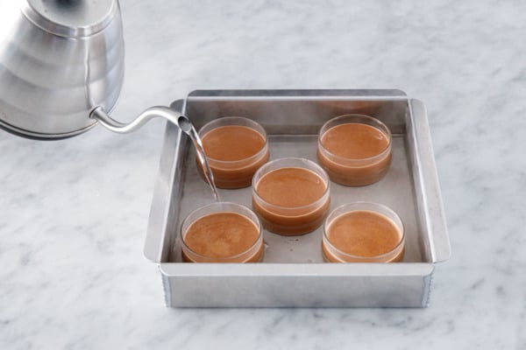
Operator: Check the length of the brown custard at (363, 238).
1. 6.5cm
2. 12.5cm
Robot: 1.
Operator: I'm wondering how far the cup rim at (225, 258) is from the brown custard at (363, 238).
1. 12.6cm
2. 6.1cm
3. 2.9cm
4. 1.4cm
Robot: 1.
Operator: Let's figure out how wide the cup rim at (225, 258) is.
1. 4.0cm
2. 7.1cm
Robot: 2.
